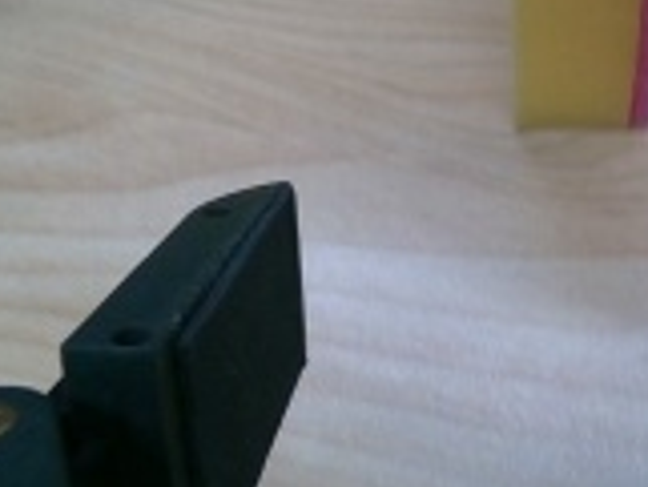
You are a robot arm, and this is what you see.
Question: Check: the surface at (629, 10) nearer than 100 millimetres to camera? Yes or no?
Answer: no

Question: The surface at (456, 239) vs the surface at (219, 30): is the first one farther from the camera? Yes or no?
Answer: no

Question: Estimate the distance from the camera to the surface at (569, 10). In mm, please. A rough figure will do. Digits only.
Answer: 158

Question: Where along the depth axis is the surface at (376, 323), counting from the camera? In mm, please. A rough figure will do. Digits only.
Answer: 172

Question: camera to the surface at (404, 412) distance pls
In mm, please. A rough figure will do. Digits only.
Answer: 160

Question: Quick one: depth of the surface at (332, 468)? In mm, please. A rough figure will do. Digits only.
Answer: 158

